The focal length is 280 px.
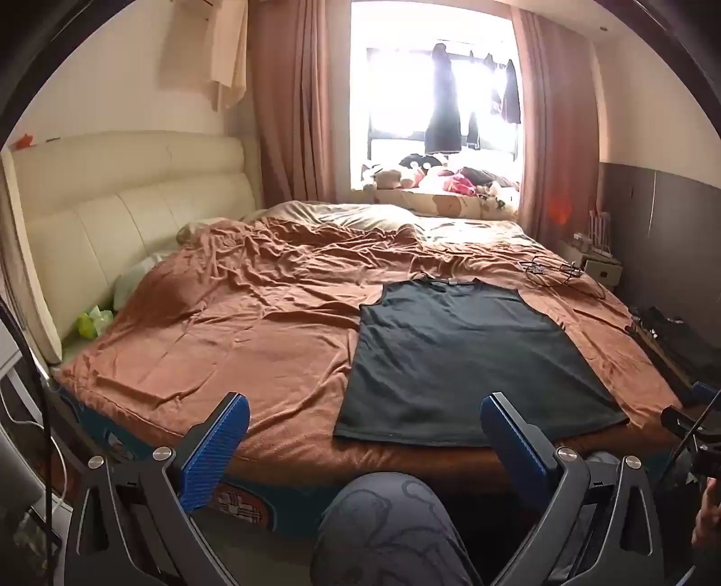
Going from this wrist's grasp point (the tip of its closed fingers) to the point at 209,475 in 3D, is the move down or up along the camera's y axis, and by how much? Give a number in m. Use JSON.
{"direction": "down", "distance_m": 0.023}

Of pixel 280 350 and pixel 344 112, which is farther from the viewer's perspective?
pixel 344 112

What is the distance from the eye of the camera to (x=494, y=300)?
2.225ft

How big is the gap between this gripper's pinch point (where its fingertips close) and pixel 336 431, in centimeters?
23.1

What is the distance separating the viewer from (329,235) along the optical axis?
109.8 centimetres

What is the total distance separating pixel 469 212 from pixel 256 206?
4.661 ft

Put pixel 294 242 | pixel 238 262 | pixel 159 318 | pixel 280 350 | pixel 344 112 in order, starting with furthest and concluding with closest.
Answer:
pixel 344 112 > pixel 294 242 > pixel 238 262 > pixel 159 318 > pixel 280 350

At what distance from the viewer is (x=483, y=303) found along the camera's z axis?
2.194ft

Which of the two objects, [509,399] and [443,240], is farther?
[443,240]

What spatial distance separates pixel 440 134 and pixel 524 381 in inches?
77.93

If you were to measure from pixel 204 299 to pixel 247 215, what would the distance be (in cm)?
103.4

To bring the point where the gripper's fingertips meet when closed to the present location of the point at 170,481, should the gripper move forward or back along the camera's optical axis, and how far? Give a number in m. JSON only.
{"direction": "back", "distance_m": 0.072}

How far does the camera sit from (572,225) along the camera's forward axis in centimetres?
147.2

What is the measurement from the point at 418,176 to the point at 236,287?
1.663 metres

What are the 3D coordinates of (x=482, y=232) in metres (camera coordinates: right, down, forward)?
(0.649, -0.423, 1.327)

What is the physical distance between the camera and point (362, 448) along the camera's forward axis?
0.311m

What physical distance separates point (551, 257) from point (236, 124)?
2.060 metres

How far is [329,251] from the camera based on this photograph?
3.255 ft

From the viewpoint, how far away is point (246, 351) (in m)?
0.502

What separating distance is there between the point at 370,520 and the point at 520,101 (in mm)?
2295

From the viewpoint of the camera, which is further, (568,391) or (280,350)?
(280,350)

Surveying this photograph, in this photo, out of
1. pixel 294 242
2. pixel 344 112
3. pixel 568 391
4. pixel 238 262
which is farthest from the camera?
pixel 344 112

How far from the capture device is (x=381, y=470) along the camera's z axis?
0.289 m

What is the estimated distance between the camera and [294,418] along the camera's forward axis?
14.15 inches

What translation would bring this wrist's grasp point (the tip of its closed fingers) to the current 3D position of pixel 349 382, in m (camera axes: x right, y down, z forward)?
(-0.017, 0.072, 0.285)

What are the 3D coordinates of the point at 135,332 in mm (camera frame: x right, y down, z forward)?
(-564, 51, 523)

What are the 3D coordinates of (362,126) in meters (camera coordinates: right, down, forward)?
(0.015, -1.491, 1.859)
